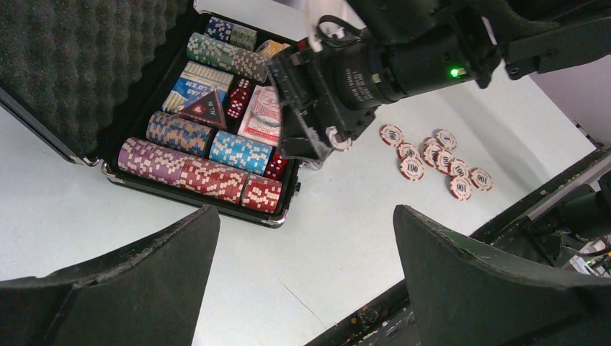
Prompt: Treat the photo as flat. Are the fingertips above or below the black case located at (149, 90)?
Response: below

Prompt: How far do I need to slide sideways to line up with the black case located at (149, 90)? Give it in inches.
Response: left 7.5

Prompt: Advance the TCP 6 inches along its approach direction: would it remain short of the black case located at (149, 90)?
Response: yes

